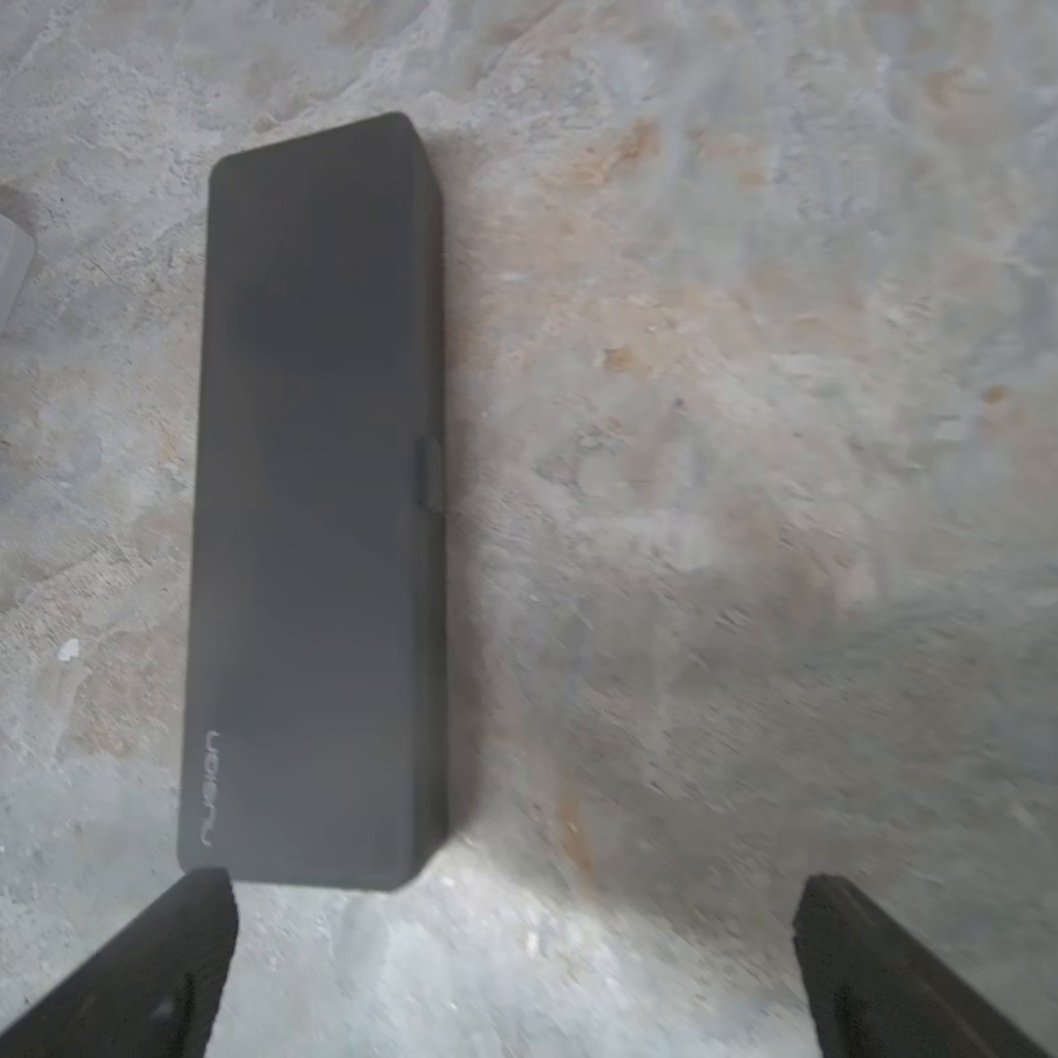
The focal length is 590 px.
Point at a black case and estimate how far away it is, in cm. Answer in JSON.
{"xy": [311, 777], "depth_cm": 15.4}
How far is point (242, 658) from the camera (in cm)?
16.4
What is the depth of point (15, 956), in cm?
19.8
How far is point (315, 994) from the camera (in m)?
0.17
